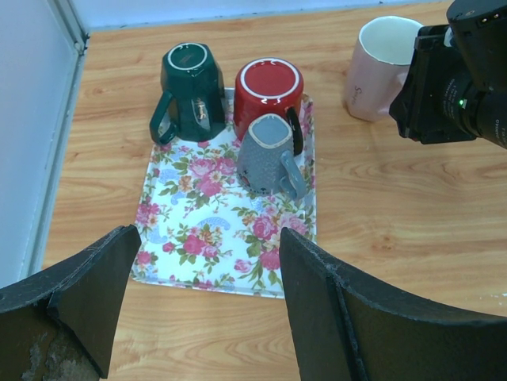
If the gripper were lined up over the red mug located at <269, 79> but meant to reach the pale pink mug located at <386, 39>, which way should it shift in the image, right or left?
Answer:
Right.
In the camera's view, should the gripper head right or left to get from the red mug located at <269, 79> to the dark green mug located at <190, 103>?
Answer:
Left.
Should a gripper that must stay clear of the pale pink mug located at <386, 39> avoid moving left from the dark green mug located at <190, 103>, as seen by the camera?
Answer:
No.
